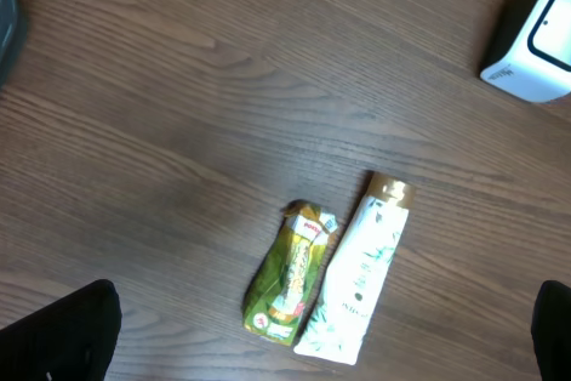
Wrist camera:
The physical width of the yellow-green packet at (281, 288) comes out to 5.4 centimetres.
